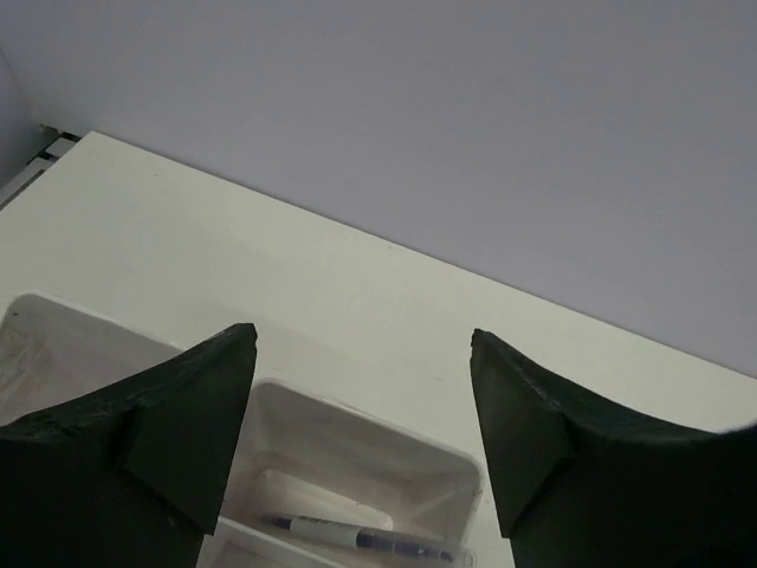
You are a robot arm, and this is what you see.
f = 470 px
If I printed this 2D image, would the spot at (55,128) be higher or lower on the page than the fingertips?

higher

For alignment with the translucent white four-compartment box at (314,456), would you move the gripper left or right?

left

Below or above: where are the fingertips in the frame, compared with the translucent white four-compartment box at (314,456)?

above

